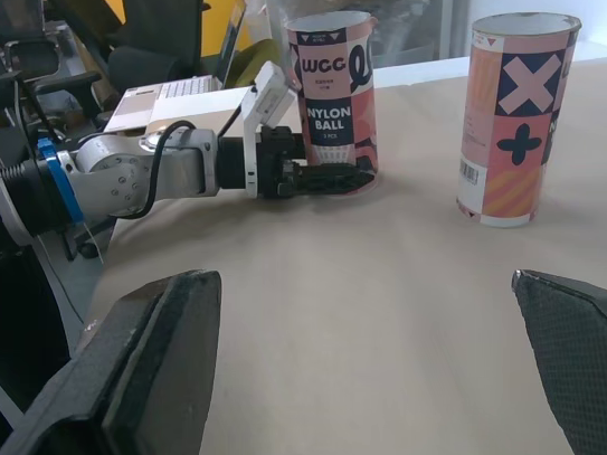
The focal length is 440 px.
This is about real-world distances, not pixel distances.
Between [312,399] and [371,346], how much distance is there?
0.051m

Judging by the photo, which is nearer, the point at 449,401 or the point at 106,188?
the point at 449,401

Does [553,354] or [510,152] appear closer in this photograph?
[553,354]

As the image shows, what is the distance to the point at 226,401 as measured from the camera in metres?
0.253

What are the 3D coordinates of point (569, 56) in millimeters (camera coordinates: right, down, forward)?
(179, -116, 290)

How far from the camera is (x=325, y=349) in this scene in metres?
0.276

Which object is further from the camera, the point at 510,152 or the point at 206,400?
the point at 510,152

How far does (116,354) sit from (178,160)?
0.351 metres

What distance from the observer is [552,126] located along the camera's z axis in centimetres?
31.2

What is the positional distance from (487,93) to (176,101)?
0.584 meters

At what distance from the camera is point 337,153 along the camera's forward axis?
1.333 feet

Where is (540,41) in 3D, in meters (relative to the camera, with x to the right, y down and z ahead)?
(0.152, -0.119, 0.278)

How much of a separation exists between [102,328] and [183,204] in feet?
1.283

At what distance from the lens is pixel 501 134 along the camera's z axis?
1.032 feet

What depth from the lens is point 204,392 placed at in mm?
83

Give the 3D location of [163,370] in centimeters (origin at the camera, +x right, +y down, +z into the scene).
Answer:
(-2.0, 2.1, 6.4)

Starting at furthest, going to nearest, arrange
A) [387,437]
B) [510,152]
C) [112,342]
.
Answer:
[510,152] > [387,437] > [112,342]

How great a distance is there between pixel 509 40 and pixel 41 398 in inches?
12.52

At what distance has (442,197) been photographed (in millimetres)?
406

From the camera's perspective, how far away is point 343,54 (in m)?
0.358

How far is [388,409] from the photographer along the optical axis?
0.235 metres

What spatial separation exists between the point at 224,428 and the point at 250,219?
0.684 ft

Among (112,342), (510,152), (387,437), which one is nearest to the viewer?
(112,342)
